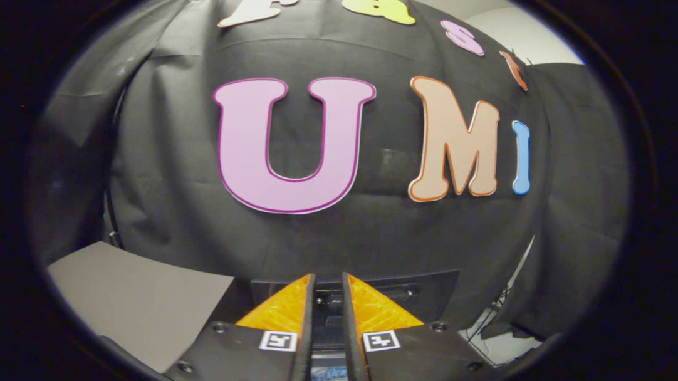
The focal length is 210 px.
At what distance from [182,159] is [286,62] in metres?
0.294

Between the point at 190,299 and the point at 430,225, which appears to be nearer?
the point at 190,299

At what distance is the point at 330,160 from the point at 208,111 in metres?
0.266

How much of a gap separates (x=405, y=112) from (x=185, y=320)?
0.488 metres

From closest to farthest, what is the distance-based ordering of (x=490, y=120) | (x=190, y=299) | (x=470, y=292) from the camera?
(x=190, y=299) < (x=490, y=120) < (x=470, y=292)

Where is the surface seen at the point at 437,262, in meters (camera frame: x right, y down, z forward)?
(0.238, 0.196, 0.427)

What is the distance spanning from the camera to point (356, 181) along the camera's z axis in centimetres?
35.9

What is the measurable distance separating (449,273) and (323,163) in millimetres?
304

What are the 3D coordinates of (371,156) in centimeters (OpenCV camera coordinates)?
(5.7, -6.9, 35.5)

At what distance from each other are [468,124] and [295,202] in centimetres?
42.0

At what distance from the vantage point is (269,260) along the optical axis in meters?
0.362

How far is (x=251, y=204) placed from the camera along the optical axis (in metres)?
0.344

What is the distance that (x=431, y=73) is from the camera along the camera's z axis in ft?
1.138

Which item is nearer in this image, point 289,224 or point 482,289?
point 289,224

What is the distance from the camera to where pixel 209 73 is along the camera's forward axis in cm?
29.5

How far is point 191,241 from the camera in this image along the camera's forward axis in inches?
13.05

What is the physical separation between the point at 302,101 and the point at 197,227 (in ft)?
1.123

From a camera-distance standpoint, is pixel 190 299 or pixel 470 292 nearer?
pixel 190 299

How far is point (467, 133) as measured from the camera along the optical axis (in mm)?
379

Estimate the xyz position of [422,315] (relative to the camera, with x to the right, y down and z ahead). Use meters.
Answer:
(0.154, 0.257, 0.282)

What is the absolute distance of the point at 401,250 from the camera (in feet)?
1.318

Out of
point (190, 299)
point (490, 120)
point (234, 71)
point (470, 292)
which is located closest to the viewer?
point (190, 299)

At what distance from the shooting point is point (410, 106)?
350 mm
